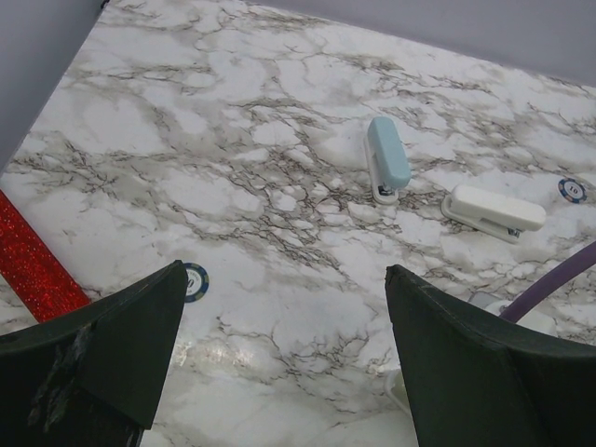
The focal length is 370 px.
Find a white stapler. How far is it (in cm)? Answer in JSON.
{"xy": [497, 214], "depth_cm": 40.4}
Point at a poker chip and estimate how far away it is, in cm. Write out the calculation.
Position in the image: (197, 286)
Edge pixels: (196, 263), (197, 300)
Size in the image = sqrt((197 - 196)^2 + (300 - 263)^2) = 37 px
True size ≈ 3.6 cm
Distance from the camera = focal length * true size / size in the image = 370 * 3.6 / 37 = 36.0 cm
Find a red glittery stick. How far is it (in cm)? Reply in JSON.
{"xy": [48, 291], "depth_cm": 29.9}
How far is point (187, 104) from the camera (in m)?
0.450
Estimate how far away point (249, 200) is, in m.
0.405
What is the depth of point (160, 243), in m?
0.366
